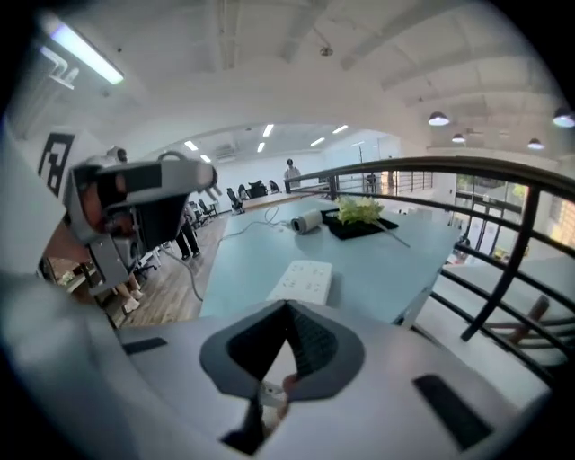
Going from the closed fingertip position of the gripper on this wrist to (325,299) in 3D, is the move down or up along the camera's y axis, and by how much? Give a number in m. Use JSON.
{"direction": "down", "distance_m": 0.054}

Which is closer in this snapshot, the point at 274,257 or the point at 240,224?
the point at 274,257

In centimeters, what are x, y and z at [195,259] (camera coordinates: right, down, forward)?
(-176.8, 52.8, 226.8)

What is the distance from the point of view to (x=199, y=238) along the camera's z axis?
3413mm

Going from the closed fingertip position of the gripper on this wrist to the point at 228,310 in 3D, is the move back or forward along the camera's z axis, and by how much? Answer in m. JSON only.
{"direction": "forward", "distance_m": 0.115}

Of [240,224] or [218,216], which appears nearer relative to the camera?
[240,224]

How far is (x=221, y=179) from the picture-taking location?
16.922ft

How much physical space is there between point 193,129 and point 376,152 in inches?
209.43

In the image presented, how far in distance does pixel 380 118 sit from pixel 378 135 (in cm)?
125.0

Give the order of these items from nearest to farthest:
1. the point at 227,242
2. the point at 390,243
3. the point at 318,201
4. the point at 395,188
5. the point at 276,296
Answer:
the point at 276,296 < the point at 390,243 < the point at 227,242 < the point at 318,201 < the point at 395,188

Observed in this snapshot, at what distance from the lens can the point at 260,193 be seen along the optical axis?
3.343 meters

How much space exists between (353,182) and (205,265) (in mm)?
4165

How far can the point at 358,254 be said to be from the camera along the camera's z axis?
1.045 ft

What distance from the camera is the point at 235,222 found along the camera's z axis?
88.4 cm

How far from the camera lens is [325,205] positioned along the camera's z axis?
87.7cm

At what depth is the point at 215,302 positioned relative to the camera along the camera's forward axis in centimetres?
24.3

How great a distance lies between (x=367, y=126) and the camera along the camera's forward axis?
2.624 meters

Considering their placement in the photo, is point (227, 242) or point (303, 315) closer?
point (303, 315)

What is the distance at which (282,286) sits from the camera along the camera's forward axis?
229mm

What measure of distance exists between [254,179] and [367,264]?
18.647ft

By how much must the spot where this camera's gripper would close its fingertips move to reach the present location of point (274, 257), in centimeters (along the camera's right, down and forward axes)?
(-3.2, 2.2, 27.8)

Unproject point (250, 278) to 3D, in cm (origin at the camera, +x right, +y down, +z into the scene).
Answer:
(-9.0, 11.3, 30.7)

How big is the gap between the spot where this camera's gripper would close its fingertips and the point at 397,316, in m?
0.195

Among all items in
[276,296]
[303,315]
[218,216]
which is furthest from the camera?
[218,216]

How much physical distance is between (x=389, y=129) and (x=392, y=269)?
4.799m

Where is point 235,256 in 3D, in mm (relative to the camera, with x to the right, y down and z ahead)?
(-173, 83, 428)

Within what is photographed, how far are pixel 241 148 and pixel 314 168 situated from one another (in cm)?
312.3
